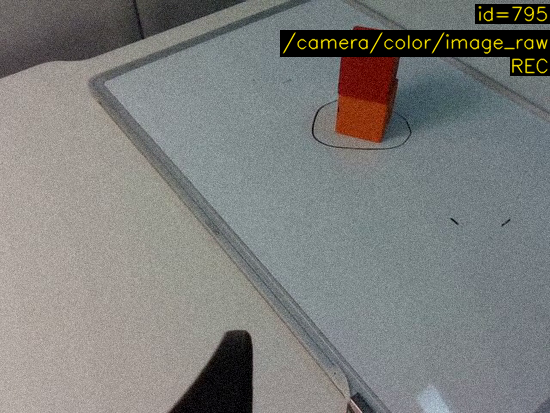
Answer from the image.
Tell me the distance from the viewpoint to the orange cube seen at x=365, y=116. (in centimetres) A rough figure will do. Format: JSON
{"result_cm": 54}

